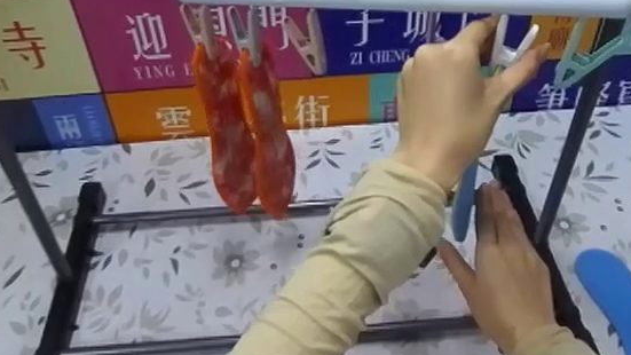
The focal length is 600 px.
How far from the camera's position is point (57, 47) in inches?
32.72

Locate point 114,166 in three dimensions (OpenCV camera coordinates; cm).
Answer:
(-30.3, -1.9, 91.3)

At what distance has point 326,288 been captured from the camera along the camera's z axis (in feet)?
1.28

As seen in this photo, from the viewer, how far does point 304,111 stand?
935 millimetres

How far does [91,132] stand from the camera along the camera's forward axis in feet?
3.09

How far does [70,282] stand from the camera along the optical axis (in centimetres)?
73.7

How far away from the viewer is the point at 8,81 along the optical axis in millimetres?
864

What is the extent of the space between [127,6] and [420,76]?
1.712 feet

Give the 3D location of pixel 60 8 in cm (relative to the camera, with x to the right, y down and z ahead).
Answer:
(-34.1, -22.7, 79.0)

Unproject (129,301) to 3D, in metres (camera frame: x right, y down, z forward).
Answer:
(-0.225, 0.147, 0.749)

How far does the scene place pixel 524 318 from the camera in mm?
532

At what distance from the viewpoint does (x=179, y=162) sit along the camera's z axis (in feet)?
3.00

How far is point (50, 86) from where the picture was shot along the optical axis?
0.88 m
